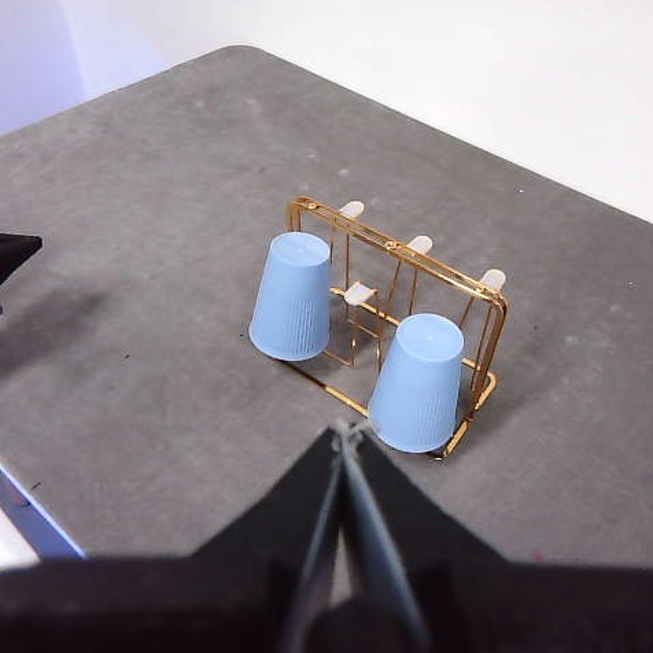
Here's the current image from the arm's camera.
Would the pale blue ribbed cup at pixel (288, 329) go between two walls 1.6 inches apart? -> no
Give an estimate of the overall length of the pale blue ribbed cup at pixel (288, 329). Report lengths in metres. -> 0.121 metres
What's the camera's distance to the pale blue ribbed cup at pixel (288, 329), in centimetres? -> 55.9 centimetres
